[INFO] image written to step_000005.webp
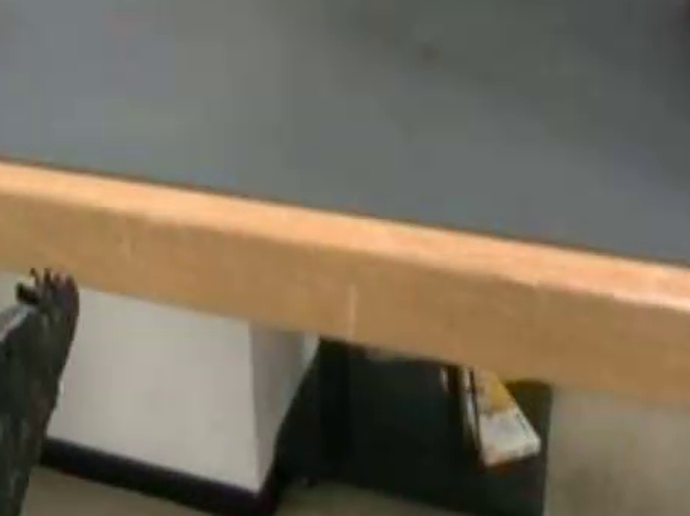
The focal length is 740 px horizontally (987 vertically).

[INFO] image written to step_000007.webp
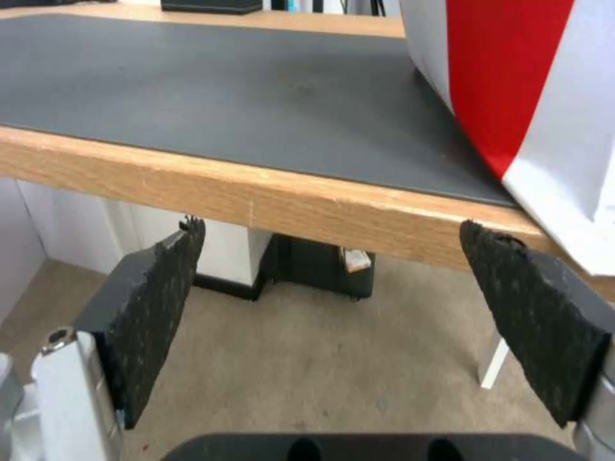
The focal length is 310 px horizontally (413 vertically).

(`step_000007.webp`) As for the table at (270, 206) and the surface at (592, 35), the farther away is the table at (270, 206).
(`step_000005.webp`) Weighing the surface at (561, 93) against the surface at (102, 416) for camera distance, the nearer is the surface at (561, 93).
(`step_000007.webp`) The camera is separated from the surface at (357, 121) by 258 mm.
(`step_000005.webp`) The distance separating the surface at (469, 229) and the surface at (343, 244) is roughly 38 mm.
